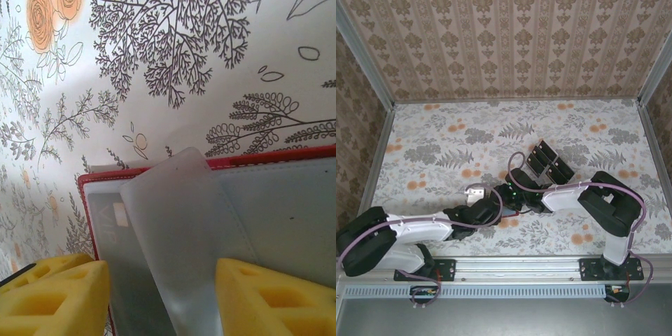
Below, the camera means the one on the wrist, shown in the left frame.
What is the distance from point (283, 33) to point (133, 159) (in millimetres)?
78

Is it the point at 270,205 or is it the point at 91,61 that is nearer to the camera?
the point at 270,205

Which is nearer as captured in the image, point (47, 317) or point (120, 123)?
point (47, 317)

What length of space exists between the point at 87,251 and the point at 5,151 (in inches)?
6.54

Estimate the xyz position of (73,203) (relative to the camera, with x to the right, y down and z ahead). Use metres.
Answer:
(-0.064, 0.024, 0.183)

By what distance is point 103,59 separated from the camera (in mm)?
128

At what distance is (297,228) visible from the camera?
0.076 m

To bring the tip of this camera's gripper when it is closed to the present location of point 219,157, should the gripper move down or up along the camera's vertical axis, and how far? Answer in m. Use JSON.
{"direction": "up", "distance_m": 0.039}

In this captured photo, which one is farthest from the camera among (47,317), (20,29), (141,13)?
(20,29)

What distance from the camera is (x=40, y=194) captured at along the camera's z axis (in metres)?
0.229

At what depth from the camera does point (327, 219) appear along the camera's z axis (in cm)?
7.0

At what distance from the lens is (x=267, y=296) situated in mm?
72

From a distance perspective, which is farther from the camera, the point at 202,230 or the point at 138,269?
the point at 138,269

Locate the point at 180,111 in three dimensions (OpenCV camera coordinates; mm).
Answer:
(4, -21, 101)

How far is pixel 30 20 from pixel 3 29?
60 mm

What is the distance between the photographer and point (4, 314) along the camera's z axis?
0.059 metres

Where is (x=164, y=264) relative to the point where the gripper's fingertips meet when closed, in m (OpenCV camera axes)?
(0.000, 0.000, 0.006)

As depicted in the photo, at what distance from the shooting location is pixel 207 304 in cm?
10.0

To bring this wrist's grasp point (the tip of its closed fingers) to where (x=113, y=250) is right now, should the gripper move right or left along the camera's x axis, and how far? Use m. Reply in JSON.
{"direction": "left", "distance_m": 0.026}

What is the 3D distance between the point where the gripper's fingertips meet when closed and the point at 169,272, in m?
0.007

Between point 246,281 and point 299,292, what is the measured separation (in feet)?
0.042

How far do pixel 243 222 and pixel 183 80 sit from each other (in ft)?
0.173

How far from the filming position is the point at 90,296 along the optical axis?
69 mm

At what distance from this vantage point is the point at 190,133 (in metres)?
0.100

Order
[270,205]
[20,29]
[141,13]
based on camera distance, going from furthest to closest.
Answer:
[20,29] > [141,13] > [270,205]

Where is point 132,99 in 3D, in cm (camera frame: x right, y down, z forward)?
(-1.6, -3.0, 11.9)

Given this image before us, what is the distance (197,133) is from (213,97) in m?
0.014
